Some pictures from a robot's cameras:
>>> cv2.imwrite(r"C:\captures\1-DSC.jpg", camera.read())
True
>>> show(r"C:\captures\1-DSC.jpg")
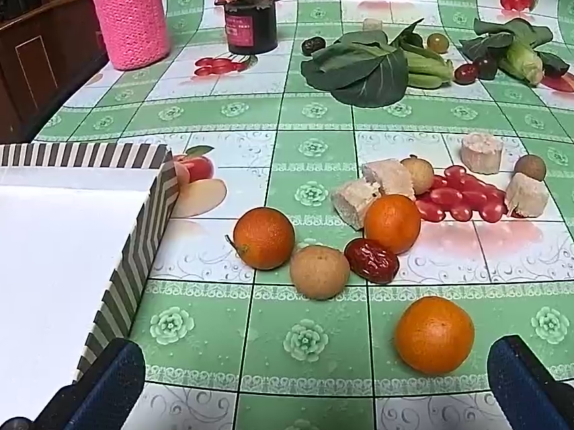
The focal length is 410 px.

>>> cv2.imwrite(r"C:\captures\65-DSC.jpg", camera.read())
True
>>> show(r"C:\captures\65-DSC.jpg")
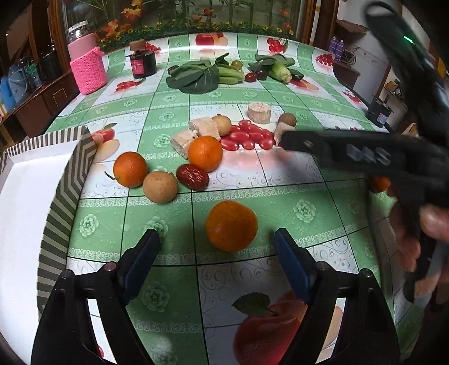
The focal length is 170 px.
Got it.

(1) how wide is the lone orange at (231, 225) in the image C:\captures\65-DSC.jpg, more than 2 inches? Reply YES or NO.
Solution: NO
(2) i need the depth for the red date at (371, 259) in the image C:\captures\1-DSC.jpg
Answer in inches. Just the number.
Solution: 7.7
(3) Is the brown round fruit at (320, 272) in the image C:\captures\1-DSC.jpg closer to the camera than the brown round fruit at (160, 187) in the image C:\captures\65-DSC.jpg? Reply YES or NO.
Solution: NO
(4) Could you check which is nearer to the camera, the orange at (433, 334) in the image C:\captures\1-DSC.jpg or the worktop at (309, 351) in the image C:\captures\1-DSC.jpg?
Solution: orange
